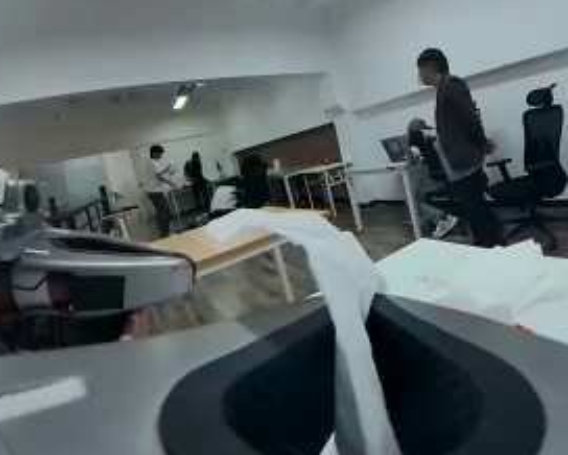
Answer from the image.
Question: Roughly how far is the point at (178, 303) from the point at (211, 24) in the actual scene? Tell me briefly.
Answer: They're about 276 cm apart.

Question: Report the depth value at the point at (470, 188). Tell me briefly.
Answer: About 165 cm.

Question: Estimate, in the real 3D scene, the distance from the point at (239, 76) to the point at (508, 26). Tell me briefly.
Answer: ~272 cm

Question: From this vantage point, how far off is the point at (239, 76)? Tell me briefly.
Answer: Somewhere near 319 cm.

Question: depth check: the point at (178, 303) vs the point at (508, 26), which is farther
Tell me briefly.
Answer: I think the point at (178, 303).

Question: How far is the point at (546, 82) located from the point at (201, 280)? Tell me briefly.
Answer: Around 360 cm.

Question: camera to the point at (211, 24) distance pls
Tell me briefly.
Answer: Estimated at 297 cm.

